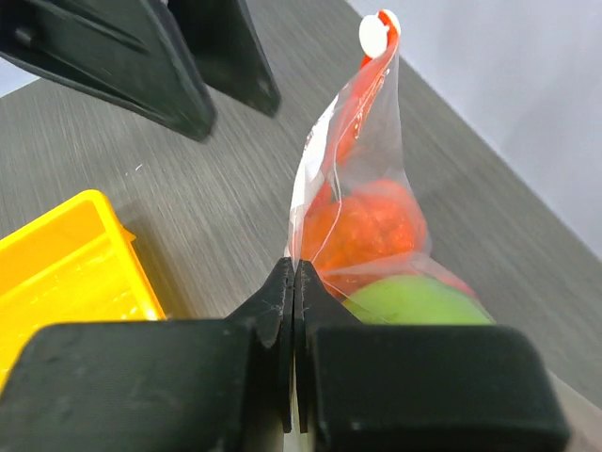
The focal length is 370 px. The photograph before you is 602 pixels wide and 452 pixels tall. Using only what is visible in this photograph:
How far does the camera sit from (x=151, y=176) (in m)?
0.457

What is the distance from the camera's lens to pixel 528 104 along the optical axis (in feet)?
1.123

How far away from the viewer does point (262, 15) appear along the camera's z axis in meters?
0.546

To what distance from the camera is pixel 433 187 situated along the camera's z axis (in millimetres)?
402

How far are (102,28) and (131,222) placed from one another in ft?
1.125

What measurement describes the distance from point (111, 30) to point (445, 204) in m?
0.348

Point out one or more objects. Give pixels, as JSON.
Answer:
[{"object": "green apple", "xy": [414, 303]}, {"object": "orange pumpkin", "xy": [369, 227]}]

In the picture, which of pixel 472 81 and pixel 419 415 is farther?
pixel 472 81

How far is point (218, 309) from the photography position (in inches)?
14.98

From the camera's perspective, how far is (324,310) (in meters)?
0.091

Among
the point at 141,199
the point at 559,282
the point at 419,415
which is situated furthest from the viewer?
the point at 141,199

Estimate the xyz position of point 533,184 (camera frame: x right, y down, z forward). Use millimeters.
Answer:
(244, -44, 385)

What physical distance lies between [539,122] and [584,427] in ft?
0.871

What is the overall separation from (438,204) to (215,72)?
0.283 meters

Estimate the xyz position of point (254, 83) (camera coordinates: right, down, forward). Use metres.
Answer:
(-0.025, -0.074, 0.192)

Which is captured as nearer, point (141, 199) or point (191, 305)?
point (191, 305)

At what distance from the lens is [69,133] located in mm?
504

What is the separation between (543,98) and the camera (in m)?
0.325
